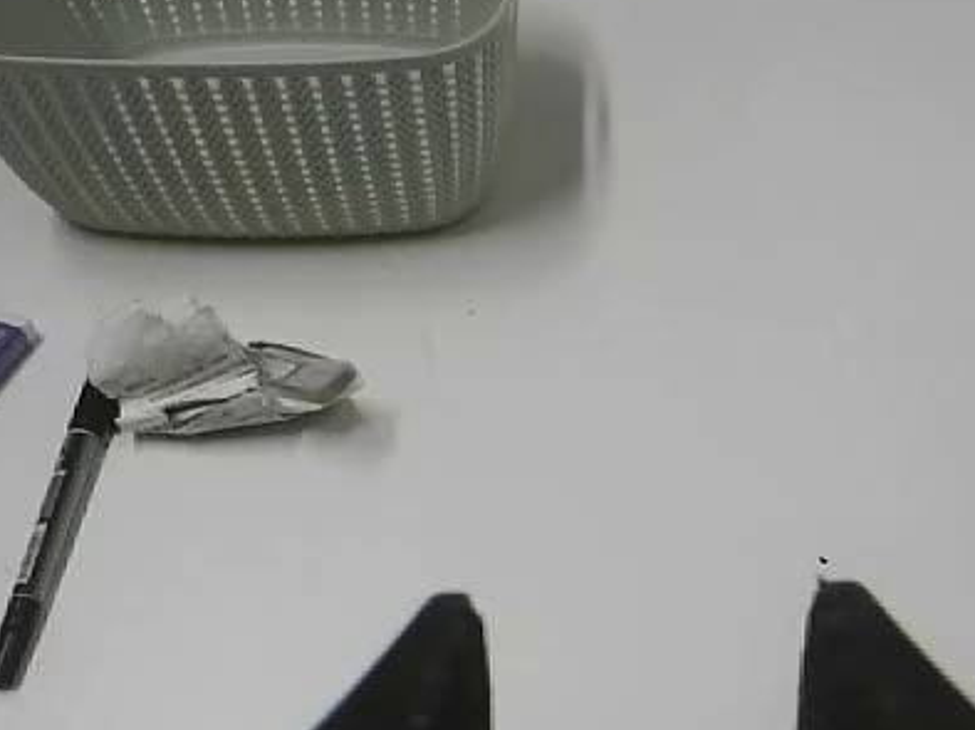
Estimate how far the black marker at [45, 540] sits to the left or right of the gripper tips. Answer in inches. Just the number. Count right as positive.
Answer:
-7.2
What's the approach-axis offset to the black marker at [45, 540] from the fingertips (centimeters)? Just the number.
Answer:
23.4
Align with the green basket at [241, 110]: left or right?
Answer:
left
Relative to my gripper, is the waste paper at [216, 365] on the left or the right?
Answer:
left
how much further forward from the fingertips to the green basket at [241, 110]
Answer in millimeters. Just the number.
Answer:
315
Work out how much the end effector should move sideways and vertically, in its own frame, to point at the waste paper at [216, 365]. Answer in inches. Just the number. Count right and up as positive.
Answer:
(-5.5, -2.9)
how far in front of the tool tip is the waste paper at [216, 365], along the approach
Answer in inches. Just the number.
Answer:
11.1
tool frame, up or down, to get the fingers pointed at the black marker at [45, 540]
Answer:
down
